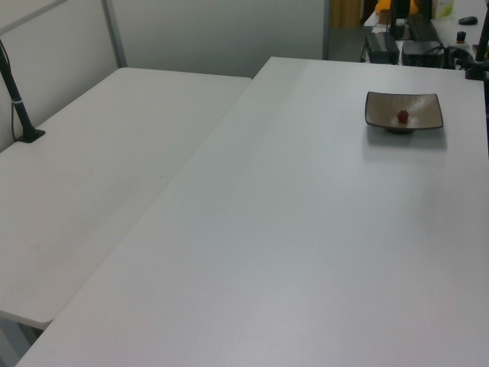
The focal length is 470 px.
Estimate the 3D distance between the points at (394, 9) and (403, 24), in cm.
3.8
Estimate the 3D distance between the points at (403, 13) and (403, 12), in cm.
0.3
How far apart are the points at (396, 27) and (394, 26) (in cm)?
0.9
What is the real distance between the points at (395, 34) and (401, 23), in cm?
2.5
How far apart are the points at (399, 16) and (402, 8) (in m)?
0.033
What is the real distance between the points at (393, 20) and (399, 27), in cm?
10.1
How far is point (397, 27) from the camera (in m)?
0.980
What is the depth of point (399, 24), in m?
0.983
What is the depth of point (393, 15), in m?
1.063
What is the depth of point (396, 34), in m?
0.984
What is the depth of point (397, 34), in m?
0.984
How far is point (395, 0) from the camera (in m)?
0.985
